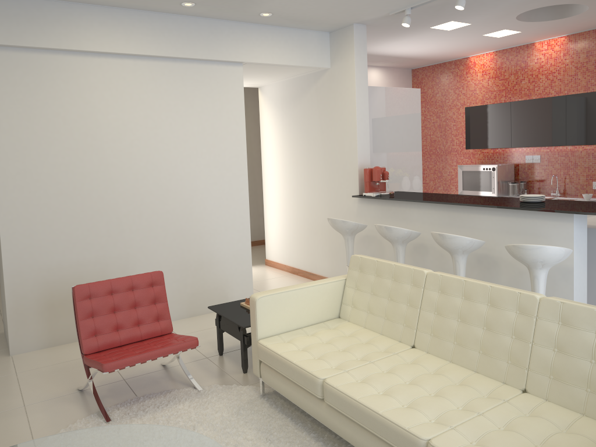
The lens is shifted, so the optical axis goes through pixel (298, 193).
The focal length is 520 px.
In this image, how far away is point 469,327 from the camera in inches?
118

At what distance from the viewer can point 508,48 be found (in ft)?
25.4

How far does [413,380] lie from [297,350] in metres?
0.83

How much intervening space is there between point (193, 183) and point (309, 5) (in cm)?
219

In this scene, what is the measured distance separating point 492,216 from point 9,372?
4327mm

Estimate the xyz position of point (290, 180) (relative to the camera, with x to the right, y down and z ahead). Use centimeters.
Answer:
(-10, -18, 732)

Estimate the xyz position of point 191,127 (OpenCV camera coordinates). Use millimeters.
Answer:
(-1140, -697, 5500)

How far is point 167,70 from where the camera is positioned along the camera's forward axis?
534 centimetres

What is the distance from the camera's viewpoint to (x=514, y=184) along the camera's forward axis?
7397 mm

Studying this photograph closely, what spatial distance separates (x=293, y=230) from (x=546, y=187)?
3.69 metres

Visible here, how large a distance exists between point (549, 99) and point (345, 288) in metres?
4.64

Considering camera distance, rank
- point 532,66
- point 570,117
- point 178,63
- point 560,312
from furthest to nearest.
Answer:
point 532,66, point 570,117, point 178,63, point 560,312

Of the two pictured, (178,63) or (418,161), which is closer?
(178,63)

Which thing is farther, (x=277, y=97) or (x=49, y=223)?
(x=277, y=97)

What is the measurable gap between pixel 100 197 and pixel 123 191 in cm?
22

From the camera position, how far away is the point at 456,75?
8.59 meters

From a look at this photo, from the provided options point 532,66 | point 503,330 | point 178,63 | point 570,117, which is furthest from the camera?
point 532,66

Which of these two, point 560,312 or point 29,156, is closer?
point 560,312

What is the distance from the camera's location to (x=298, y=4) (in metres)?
5.11

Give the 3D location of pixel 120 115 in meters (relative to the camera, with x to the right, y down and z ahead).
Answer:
(-1.76, -0.77, 5.10)

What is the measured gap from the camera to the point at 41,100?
4713 mm

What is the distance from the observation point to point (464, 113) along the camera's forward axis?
8.51 metres

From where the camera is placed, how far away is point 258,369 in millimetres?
3613
